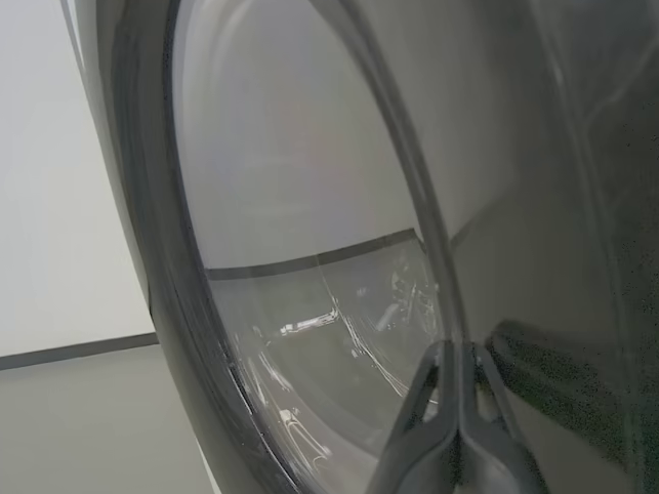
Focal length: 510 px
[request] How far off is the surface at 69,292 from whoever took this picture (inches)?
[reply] 62.2 inches.
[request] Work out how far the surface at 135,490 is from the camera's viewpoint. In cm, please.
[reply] 88.9 centimeters.
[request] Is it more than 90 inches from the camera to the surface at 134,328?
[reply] No.
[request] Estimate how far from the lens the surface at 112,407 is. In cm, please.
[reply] 123.0 centimeters.
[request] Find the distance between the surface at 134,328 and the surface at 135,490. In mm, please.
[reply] 807 millimeters.
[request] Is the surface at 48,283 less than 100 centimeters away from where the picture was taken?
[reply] No.
